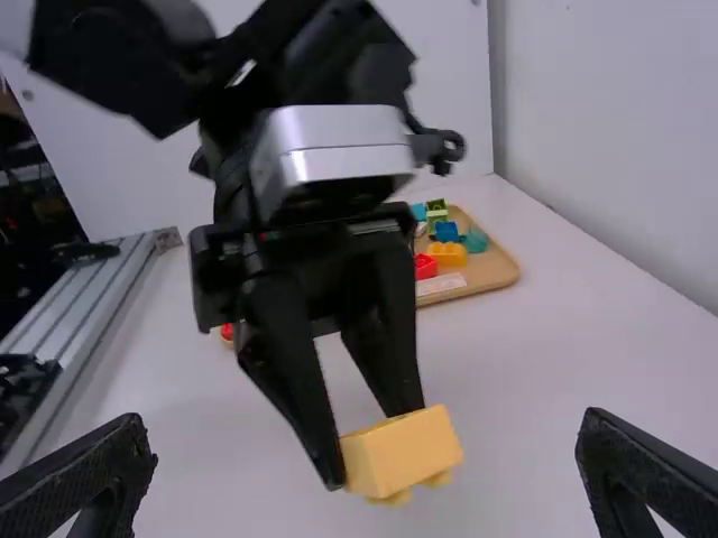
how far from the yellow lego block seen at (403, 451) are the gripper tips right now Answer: 5.0 centimeters.
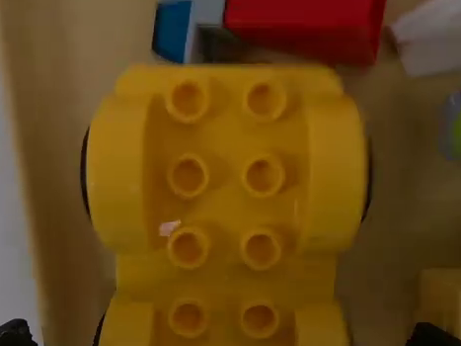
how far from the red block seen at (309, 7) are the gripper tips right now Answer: 7.7 centimeters.
